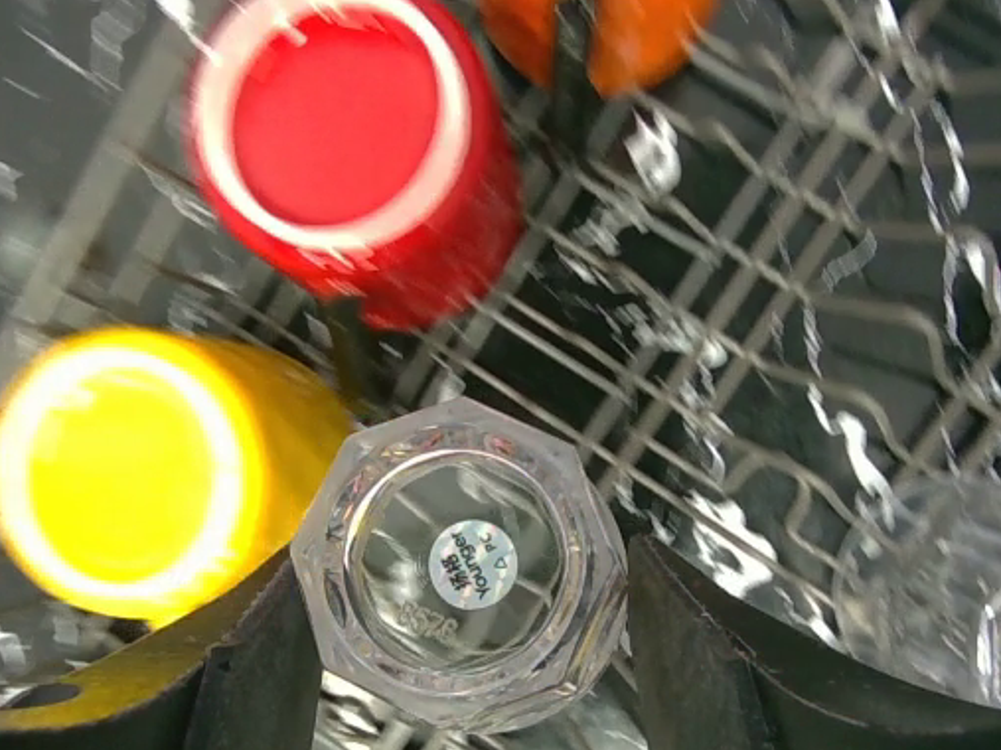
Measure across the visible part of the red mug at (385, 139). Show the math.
True size ~ 8.0 cm
Endpoints: (208, 199), (496, 103)
Size in the image = sqrt((496 - 208)**2 + (199 - 103)**2) = 304 px
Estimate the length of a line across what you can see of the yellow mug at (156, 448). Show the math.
True size ~ 8.6 cm
Endpoints: (71, 603), (218, 339)
Size in the image = sqrt((218 - 71)**2 + (603 - 339)**2) = 302 px
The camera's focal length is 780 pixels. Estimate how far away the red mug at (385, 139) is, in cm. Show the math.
Depth = focal length * true size / size in the image = 780 * 8.0 / 304 = 20.5 cm
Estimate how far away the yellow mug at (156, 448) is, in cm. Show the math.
Depth = focal length * true size / size in the image = 780 * 8.6 / 302 = 22.2 cm
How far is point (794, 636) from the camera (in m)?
0.108
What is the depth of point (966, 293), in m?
0.272
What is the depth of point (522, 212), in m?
0.283
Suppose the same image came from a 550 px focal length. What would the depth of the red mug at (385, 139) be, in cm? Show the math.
Depth = focal length * true size / size in the image = 550 * 8.0 / 304 = 14.5 cm
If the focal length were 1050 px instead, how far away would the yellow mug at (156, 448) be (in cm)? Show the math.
Depth = focal length * true size / size in the image = 1050 * 8.6 / 302 = 29.9 cm
